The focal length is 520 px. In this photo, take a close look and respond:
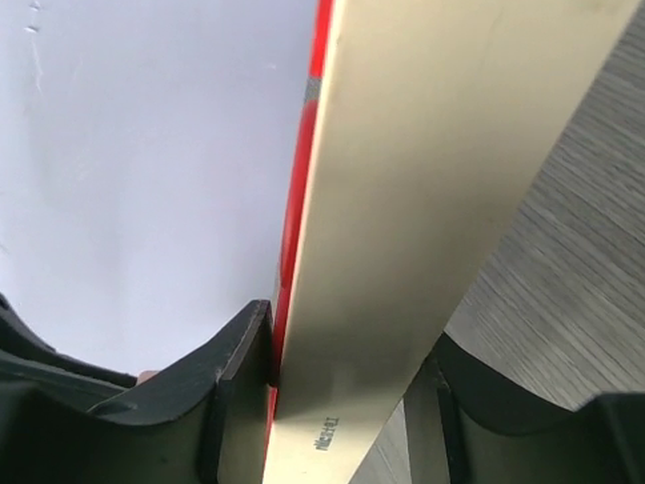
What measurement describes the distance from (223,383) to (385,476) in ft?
0.80

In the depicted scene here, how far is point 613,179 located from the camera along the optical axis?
14.6 centimetres

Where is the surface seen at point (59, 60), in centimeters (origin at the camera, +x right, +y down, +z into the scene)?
(-17.5, -12.1, 35.7)

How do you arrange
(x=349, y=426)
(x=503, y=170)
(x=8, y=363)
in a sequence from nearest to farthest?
(x=503, y=170)
(x=349, y=426)
(x=8, y=363)

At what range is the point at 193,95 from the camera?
1.317ft

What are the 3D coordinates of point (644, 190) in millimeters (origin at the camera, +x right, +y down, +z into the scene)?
(88, -14, 138)

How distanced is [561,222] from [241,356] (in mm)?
118

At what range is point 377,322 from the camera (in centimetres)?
8.9

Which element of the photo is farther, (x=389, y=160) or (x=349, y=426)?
(x=349, y=426)

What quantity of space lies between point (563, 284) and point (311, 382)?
4.00 inches

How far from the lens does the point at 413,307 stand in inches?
3.34

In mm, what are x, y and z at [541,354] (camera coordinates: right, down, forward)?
(77, 39, 178)

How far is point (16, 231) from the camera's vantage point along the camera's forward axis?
0.42 m

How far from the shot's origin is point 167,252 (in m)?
0.49

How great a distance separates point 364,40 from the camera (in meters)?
0.05

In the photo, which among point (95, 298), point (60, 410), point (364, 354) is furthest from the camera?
point (95, 298)

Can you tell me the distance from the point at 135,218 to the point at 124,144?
2.76 inches

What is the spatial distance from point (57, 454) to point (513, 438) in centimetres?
3.8

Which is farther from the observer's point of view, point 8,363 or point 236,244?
point 236,244

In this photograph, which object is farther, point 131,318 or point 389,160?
point 131,318

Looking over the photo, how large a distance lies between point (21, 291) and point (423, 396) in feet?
1.49

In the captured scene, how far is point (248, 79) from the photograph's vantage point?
0.41 meters

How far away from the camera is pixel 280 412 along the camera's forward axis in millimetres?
119
